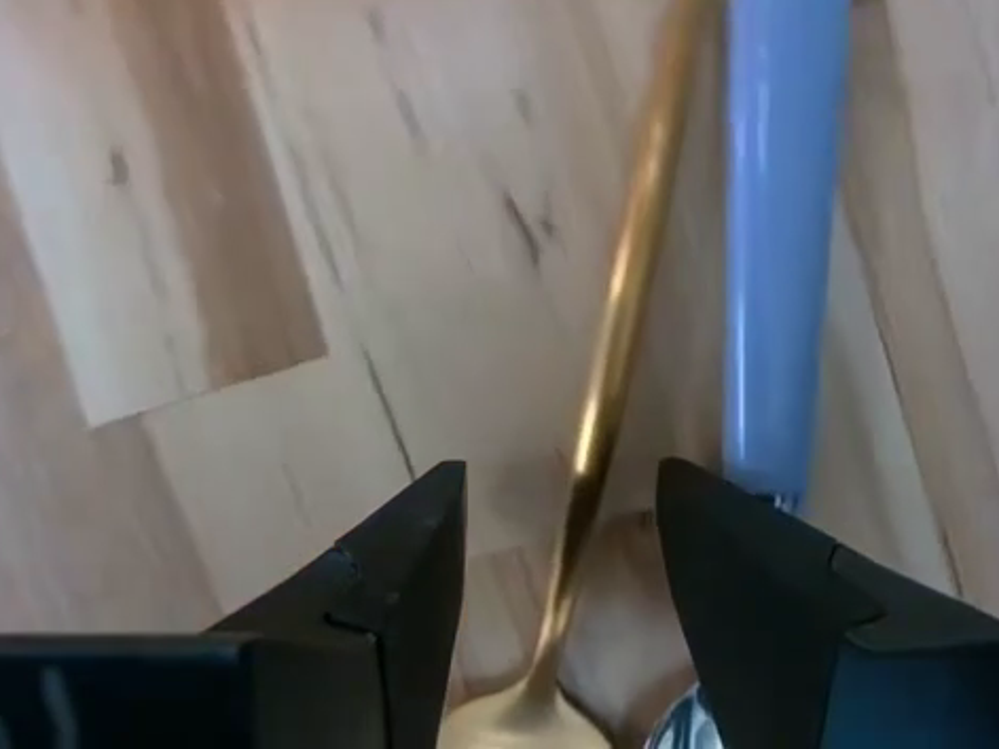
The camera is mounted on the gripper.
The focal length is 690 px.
Prompt: How long is a straight line from the fingertips to the gold spoon? Reply in plain English.
Response: I estimate 3.9cm.

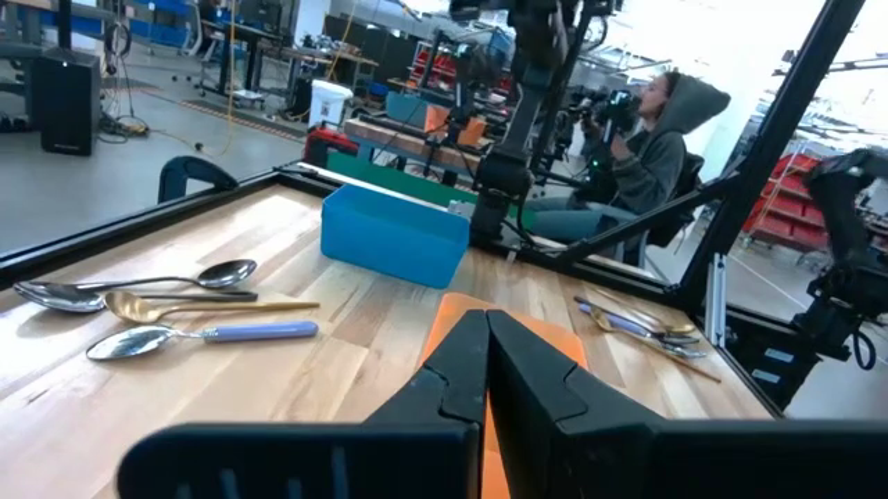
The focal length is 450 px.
Prompt: How long is a straight line from the fingertips to the gold handle at (282, 305)? Reply in plain English.
Response: I estimate 36.3cm.

